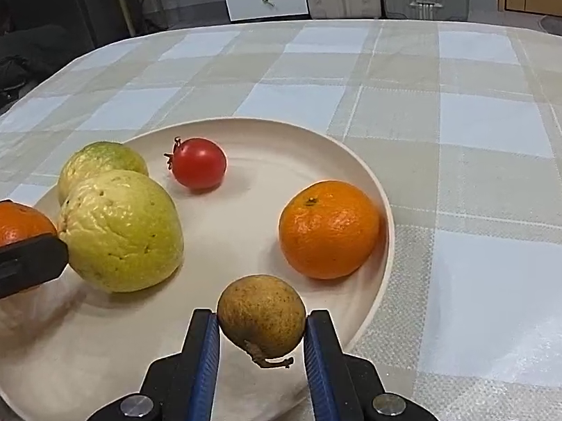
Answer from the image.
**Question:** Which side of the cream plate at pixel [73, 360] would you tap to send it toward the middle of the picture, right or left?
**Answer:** left

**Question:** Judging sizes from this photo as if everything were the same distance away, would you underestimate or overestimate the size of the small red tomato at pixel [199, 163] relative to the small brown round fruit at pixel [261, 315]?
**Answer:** underestimate

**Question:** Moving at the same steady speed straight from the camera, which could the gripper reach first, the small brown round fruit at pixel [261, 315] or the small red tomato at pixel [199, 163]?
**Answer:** the small brown round fruit

